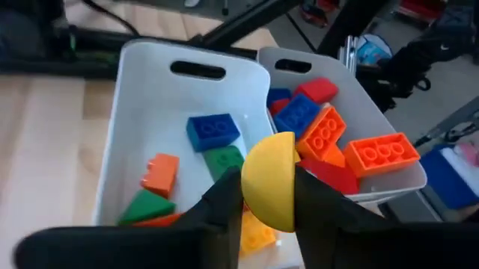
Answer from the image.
Imagine the robot picked up the blue block at (212, 131) and placed it at the yellow rounded plastic block at (268, 165). Would it have moved the object closer to the camera or farther from the camera?
Closer.

Estimate the width of the blue block at (212, 131): is it above 7cm?
No.

